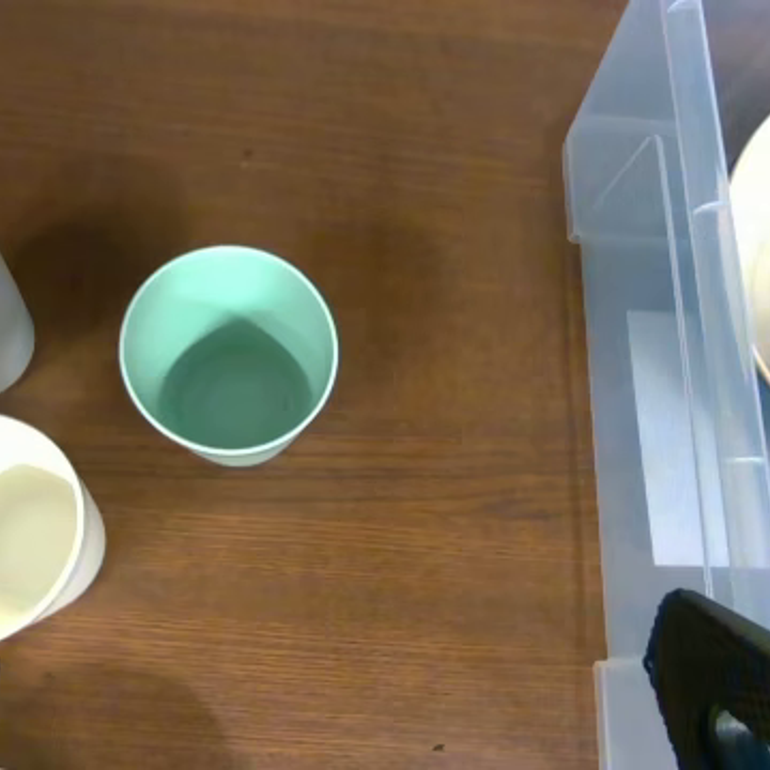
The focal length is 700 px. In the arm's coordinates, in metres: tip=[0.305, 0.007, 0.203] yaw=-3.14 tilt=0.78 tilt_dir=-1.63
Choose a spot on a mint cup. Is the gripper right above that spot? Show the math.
Mint cup: at (227, 330)
Where the gripper would land: (293, 623)
Offset right in the image ≈ -0.033 m
Offset up in the image ≈ 0.125 m
Image right, in the arm's axes = (cos(yaw), sin(yaw)) = (cos(-3.14), sin(-3.14)) = (-1.000, -0.002)
Image up, in the arm's axes = (-sin(yaw), cos(yaw)) = (0.002, -1.000)
Move = offset right × image right + offset up × image up = -0.033 × (-1.000, -0.002) + 0.125 × (0.002, -1.000) = (0.033, -0.125) m
Goal = tip + move = (0.305, 0.007) + (0.033, -0.125) = (0.338, -0.118) m
Distance to move = √(0.033² + (-0.125)²) = 0.129 m
Lined up (within 0.02 m)? 0.129 ≥ 0.02, so no
